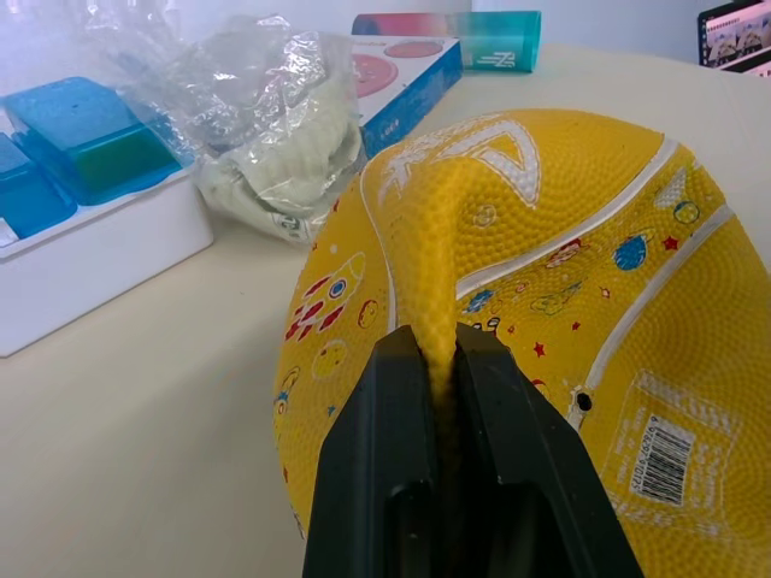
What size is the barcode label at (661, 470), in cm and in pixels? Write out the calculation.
Physical size ≈ 2.5 cm
Edge pixels: (654, 499), (674, 425)
Size in the image = √((674 - 654)² + (499 - 425)²) = 77 px
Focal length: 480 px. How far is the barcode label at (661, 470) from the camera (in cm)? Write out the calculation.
Distance from the camera = focal length × physical size / size in the image = 480 × 2.5 / 77 = 15.6 cm
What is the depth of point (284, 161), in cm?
31.3
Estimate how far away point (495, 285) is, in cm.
12.4
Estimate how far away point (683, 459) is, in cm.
14.4
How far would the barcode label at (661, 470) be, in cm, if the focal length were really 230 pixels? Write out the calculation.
Distance from the camera = focal length × physical size / size in the image = 230 × 2.5 / 77 = 7.5 cm
